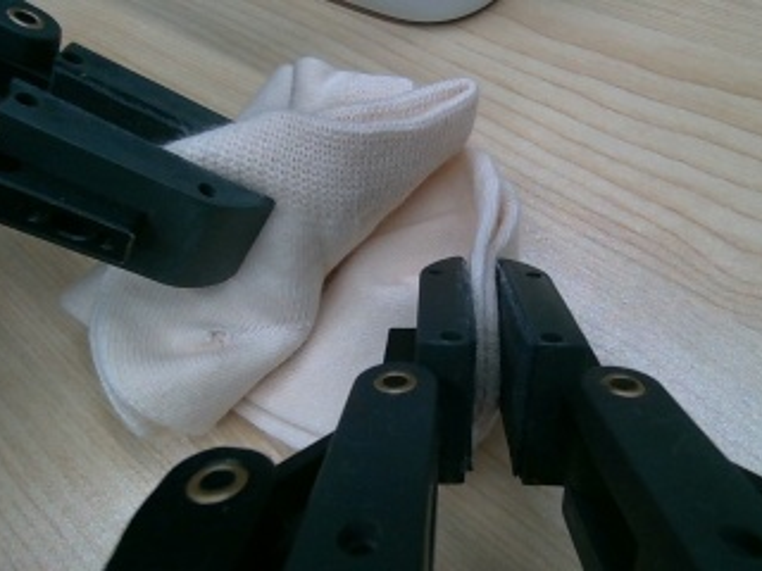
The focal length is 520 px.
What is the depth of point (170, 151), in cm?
7.8
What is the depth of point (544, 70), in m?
0.163
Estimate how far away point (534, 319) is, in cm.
7.6
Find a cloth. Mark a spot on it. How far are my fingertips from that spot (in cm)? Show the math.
Where the fingertips would meet: at (478, 315), depth ≈ 11.2 cm
Cloth: at (341, 136), depth ≈ 8.4 cm
Ahead = object depth − fingertip depth = 8.4 − 11.2 = -2.8 cm
Right of the fingertips ≈ -2.4 cm
Down from the fingertips ≈ -3.1 cm
Straight-line distance = √(ahead² + right² + down²) = √((-2.8)² + (-2.4)² + (-3.1)²) = 4.8 cm
